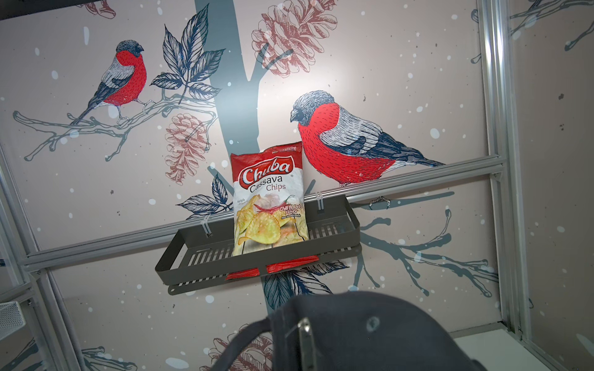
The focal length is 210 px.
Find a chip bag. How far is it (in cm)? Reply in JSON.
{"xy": [269, 210], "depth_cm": 43.1}
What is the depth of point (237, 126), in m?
0.532
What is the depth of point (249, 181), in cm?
49.1
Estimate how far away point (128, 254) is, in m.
0.557
